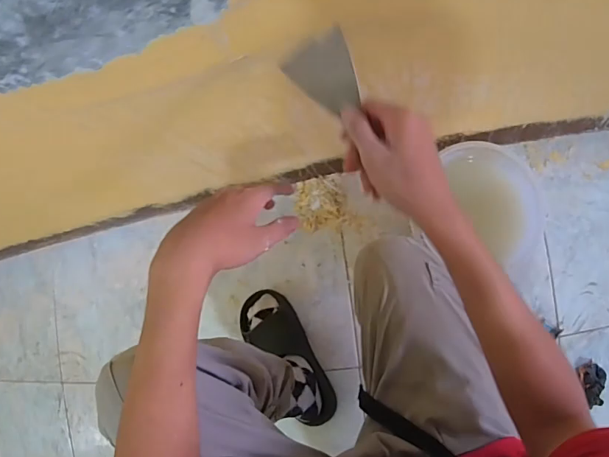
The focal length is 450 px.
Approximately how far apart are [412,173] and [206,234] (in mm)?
180

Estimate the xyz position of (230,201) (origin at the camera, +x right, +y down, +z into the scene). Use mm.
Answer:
(-67, -25, 412)

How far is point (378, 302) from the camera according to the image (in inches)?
23.50

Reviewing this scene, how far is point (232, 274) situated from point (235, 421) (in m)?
0.525

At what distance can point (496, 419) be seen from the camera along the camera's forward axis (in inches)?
18.57

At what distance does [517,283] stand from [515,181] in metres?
0.224

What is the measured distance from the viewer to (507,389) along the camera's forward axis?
37.9 centimetres

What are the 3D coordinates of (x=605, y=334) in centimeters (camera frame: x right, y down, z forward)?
(59.6, 19.6, 73.1)

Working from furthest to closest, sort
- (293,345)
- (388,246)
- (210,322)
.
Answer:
(210,322) → (293,345) → (388,246)

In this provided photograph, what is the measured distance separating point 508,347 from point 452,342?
0.549 feet

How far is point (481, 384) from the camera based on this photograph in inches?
19.32

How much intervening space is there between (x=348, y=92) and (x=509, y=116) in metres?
0.444

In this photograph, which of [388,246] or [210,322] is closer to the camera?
[388,246]

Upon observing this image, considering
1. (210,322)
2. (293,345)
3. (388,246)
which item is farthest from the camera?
(210,322)

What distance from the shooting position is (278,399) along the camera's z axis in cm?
65.3

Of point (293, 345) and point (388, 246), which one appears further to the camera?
point (293, 345)

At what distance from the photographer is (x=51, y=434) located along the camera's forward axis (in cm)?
107.5

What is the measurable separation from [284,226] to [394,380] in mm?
269

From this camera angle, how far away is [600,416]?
2.302ft

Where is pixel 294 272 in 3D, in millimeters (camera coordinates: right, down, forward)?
(-20, 89, 921)

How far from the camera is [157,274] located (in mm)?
361

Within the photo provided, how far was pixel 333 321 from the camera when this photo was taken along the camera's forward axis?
0.890 m
